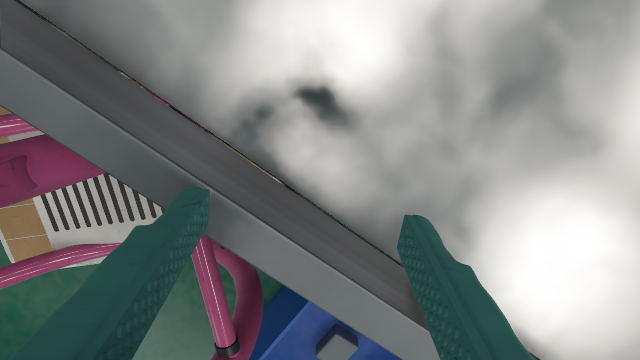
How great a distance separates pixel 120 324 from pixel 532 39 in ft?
1.01

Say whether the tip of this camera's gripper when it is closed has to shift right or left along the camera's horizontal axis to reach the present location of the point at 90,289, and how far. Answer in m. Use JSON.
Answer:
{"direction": "left", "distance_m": 0.049}

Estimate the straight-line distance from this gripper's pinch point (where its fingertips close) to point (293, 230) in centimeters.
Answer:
9.5

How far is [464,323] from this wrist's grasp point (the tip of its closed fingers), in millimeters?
81

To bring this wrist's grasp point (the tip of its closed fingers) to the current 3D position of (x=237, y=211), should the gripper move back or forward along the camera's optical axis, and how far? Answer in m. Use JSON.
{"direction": "forward", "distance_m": 0.073}

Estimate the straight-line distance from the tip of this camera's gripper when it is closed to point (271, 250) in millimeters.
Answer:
89

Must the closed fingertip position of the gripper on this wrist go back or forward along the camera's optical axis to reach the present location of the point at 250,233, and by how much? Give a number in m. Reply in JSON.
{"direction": "forward", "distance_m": 0.077}

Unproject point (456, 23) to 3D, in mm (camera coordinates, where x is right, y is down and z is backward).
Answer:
(97, -111, -280)

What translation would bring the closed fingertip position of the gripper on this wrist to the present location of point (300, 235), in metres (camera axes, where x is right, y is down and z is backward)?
(-0.007, 0.020, -0.093)

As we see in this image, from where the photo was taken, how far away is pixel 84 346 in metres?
0.08

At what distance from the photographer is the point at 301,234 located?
0.26 meters

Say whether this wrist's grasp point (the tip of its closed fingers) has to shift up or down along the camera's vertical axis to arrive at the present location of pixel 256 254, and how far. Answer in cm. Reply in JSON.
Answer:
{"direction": "down", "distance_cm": 3.0}

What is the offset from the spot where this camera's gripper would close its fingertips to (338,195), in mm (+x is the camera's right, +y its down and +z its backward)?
(21, -4, -154)

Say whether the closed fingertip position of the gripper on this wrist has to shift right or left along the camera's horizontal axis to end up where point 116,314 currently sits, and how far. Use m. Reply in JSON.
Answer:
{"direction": "left", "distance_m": 0.039}

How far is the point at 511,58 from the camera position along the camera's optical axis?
0.29m

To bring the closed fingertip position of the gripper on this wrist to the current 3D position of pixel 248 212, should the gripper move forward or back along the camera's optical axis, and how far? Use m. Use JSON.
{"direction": "forward", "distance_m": 0.074}

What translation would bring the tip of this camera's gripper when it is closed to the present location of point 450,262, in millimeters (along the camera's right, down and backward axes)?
(49, 10, 37)

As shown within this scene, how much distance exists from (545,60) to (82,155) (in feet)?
1.03

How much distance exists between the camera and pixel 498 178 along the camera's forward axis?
316 millimetres

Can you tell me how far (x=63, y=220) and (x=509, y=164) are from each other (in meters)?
1.03
